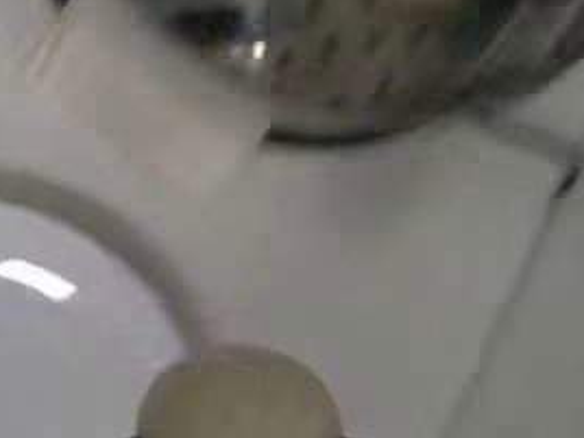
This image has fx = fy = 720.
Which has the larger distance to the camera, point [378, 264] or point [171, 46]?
That would be point [378, 264].
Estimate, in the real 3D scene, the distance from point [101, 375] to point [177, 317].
Just about 6.4 centimeters.
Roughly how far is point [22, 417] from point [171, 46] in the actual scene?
Roughly 26.2 centimeters in a straight line.
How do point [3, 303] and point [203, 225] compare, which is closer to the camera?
Point [3, 303] is the nearer one.
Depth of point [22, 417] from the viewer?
Roughly 41.5 centimeters from the viewpoint.
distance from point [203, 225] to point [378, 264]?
13.6 centimeters or so.
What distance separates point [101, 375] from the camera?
Estimated at 43.3 centimeters.
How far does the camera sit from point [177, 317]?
Close to 46.7 centimeters.
